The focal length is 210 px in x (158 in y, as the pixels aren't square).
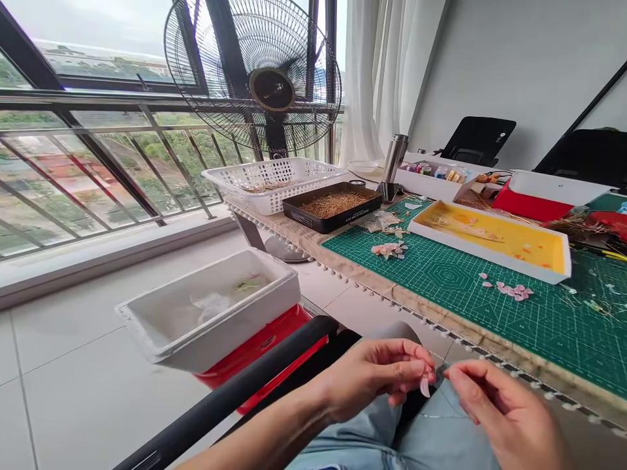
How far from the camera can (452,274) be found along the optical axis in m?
0.353

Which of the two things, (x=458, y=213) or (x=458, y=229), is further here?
(x=458, y=213)

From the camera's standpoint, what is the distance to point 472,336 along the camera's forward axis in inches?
10.68

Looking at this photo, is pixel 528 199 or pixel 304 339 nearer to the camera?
pixel 304 339

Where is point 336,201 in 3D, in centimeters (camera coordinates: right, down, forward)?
(6.7, -12.0, 55.0)

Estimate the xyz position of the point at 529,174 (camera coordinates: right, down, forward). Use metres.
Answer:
(0.553, -0.207, 0.428)

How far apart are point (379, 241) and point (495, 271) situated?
0.252 m

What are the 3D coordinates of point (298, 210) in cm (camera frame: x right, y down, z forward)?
(-3.2, -8.1, 52.9)

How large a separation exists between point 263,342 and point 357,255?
40.9cm

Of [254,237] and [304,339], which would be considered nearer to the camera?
[304,339]

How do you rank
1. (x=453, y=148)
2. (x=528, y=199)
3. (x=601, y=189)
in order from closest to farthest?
(x=601, y=189)
(x=528, y=199)
(x=453, y=148)

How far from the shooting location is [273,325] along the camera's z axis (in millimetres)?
587

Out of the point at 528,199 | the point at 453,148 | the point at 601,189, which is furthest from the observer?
the point at 453,148

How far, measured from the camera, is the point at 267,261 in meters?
0.580

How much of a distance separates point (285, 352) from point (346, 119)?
7.250 feet

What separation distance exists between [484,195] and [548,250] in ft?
1.189

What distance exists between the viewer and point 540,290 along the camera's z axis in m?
0.305

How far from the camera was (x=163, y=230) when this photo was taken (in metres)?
1.658

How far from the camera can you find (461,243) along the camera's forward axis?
1.374 feet

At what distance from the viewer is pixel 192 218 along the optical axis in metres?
1.687

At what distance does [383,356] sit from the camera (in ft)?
0.711

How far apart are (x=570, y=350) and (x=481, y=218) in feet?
1.372

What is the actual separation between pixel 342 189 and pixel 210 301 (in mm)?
501
